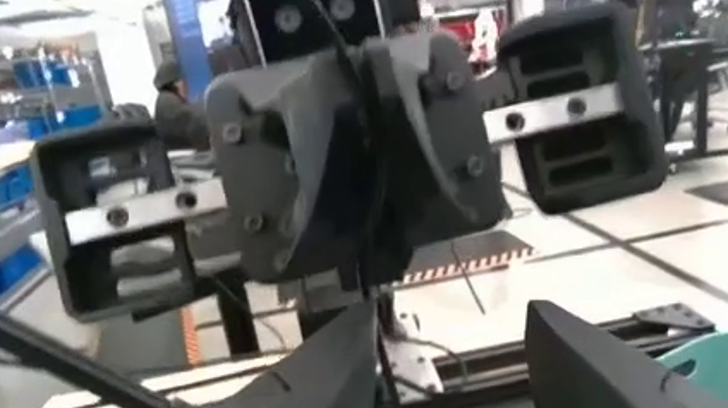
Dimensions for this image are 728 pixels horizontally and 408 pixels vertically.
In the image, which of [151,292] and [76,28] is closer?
[151,292]

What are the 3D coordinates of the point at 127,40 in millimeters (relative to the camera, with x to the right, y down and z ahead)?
(-1661, -1153, 4086)

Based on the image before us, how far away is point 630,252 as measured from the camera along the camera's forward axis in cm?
293.3

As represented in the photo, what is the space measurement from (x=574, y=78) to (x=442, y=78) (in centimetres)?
5.4

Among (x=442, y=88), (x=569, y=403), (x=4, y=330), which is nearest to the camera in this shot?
(x=569, y=403)

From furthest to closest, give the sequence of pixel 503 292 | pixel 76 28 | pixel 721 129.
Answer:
pixel 721 129 > pixel 76 28 > pixel 503 292

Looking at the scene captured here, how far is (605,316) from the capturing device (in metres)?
0.624

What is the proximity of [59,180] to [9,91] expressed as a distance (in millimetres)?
4395

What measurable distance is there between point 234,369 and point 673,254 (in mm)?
2832

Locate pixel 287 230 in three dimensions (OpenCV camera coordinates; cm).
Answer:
(-2.0, 0.7, 15.2)

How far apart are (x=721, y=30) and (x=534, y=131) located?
601.5 centimetres

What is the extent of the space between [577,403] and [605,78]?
0.129 meters

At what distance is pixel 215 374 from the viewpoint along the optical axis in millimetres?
630

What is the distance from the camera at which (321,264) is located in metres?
0.148

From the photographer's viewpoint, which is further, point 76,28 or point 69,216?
point 76,28

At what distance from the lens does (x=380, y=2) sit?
0.197m

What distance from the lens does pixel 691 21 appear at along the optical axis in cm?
419.6

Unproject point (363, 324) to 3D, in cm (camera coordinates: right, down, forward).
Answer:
(0.0, 2.0, 9.1)

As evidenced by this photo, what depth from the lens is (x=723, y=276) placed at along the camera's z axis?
2521 millimetres

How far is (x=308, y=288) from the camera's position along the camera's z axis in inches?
18.23

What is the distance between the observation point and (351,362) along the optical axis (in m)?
0.077

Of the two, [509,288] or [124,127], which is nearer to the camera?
[124,127]

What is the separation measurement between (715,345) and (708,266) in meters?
2.632
